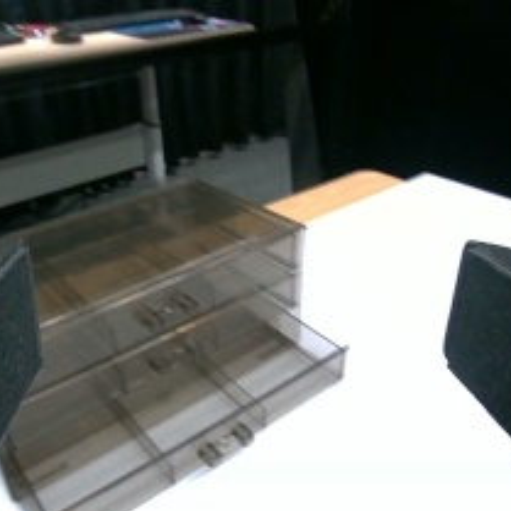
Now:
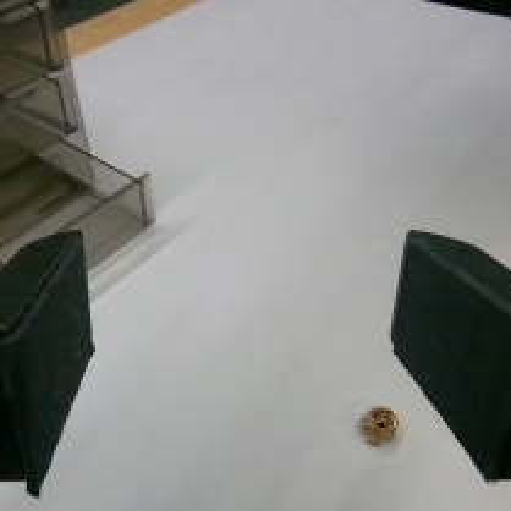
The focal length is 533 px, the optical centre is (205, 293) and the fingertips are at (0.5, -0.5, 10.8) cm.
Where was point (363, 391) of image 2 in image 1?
out of view
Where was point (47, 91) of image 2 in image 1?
[286, 282]
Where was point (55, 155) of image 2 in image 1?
[278, 321]
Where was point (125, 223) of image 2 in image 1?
[325, 376]
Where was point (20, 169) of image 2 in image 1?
[256, 329]
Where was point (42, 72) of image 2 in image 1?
[287, 270]
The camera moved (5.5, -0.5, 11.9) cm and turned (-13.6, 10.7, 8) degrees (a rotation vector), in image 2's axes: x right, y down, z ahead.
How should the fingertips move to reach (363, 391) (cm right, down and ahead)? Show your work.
Match in image 1: out of view, so can't triangulate
Depth by eye ≈ 20.7 cm
Right of the camera = (x − centre x) × depth / focal length = (363 − 205) × 20.7 / 533 = 6.1 cm
Down from the camera = (y − centre y) × depth / focal length = (391 − 293) × 20.7 / 533 = 3.8 cm
Offset = (right, down, depth) − fingertips = (6.1, 3.8, 20.7) − (0.5, -0.5, 10.8) = (5.6, 4.3, 9.9) cm
Would closing now pinch that exact spot? no
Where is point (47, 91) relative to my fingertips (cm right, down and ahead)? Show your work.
Match in image 1: (286, 282)
Lens distortion: small
Corrected for the turn = (286, 282) rotated by (13.6, -10.7, -8) degrees = (175, 149)
Shift in x = 175 − 47 = 128 px
Pixels from centre = 175 − 205 = -30 px
Depth = (focal length × move right − pixels from centre × move ahead) / shift = (533 × 5.5 − (-30) × 11.9) / 128 = (2931.5 − (-357)) / 128 = 3288.5 / 128 = 25.7 cm
Right of the camera = (x − centre x) × depth / focal length = (47 − 205) × 25.7 / 533 = -7.6 cm
Down from the camera = (y − centre y) × depth / focal length = (91 − 293) × 25.7 / 533 = -9.7 cm
Offset = (right, down, depth) − fingertips = (-7.6, -9.7, 25.7) − (0.5, -0.5, 10.8) = (-8.1, -9.2, 14.9) cm
Would closing now pinch that exact spot? no
